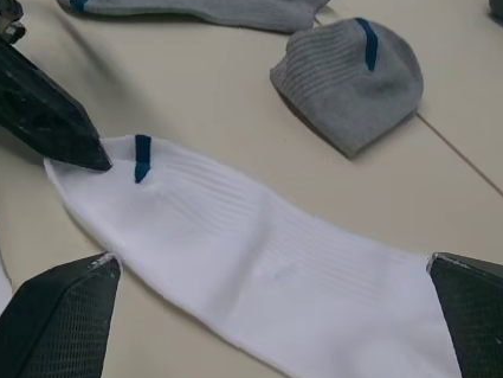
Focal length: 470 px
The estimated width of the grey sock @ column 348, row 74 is 0.080 m.
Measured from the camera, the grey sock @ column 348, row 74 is 0.285 m away.
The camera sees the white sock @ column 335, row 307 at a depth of 0.208 m.
